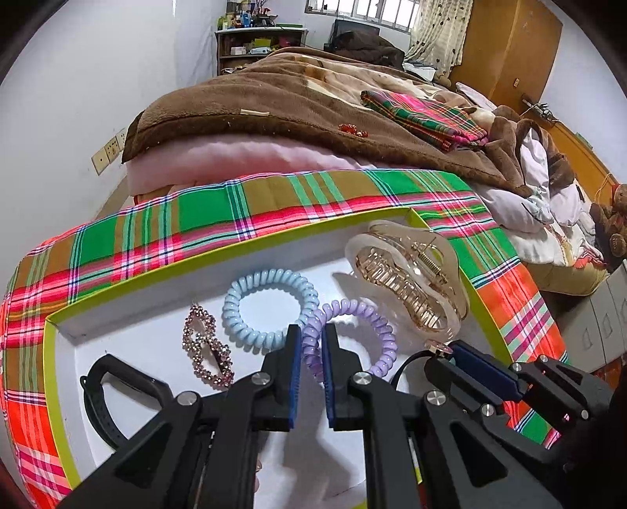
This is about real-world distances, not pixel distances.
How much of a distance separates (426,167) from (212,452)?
428 millimetres

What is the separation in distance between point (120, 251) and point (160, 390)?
0.408 ft

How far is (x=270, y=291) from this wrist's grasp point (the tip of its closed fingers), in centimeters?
3.8

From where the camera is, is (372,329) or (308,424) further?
(372,329)

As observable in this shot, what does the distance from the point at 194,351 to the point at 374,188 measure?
8.19 inches

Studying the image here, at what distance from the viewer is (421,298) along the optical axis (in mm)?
137

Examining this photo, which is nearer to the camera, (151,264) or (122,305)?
(122,305)

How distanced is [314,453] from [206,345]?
8.5 centimetres

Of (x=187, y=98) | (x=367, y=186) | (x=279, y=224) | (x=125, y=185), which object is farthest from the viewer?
(x=125, y=185)

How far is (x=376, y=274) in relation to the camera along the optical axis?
5.97 inches

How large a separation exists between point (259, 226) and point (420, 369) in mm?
154

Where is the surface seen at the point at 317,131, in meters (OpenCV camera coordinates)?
(0.011, -0.193, 0.298)

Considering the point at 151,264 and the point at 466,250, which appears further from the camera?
the point at 466,250

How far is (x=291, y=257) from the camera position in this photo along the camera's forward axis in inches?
5.98

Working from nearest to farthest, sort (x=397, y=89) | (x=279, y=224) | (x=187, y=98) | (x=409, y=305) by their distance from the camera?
1. (x=409, y=305)
2. (x=279, y=224)
3. (x=187, y=98)
4. (x=397, y=89)

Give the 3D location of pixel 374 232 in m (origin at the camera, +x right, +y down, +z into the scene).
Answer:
(0.043, -0.025, 0.157)

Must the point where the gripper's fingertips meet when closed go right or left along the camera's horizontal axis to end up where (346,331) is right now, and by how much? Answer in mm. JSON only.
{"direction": "right", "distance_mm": 22}

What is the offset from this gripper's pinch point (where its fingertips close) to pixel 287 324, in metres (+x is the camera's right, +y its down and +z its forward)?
(-0.013, -0.002, 0.010)

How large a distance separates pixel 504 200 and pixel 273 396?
544 mm

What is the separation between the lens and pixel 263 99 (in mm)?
309

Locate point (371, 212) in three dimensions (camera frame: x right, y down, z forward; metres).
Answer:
(0.042, -0.039, 0.158)

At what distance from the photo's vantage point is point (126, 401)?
97 millimetres

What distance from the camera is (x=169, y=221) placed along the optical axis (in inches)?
6.74

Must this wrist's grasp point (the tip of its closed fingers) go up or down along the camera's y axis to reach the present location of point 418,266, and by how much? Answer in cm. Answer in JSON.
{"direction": "up", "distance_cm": 3.7}

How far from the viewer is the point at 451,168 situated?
13.78 inches

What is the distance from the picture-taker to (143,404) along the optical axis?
0.325 feet

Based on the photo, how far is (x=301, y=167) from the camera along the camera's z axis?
301mm
